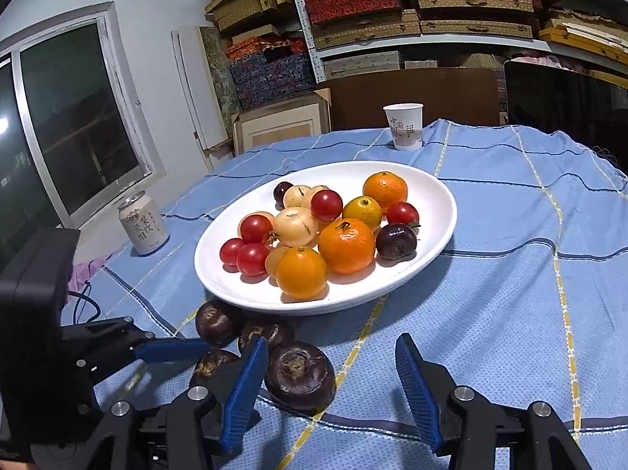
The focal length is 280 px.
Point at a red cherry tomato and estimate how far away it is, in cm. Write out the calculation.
Position in the image: (327, 204)
Opposite edges: (310, 205), (343, 205)
Span in the image = 343 - 310 = 33 px
True span: about 2.9 cm
Depth = focal length * true span / span in the image = 280 * 2.9 / 33 = 24.6 cm
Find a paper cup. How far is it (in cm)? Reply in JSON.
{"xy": [402, 116], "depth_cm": 42.7}
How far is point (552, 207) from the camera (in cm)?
22.5
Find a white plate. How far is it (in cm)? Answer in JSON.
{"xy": [433, 200], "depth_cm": 26.0}
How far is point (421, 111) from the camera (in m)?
0.429
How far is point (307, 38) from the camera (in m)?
1.072
